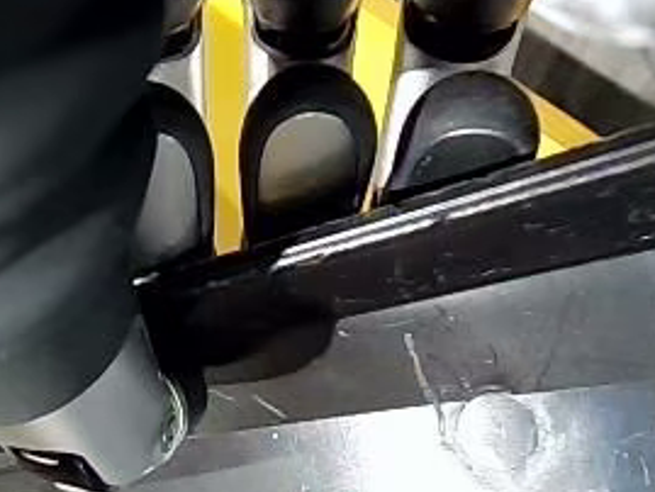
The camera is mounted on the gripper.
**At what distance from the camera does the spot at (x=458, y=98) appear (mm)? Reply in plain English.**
The spot at (x=458, y=98) lies at roughly 114 mm from the camera.

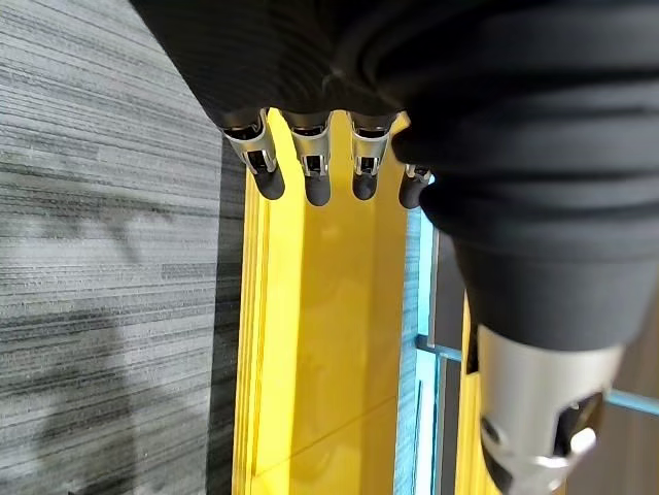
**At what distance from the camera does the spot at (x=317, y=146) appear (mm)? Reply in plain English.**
The spot at (x=317, y=146) lies at roughly 141 mm from the camera.

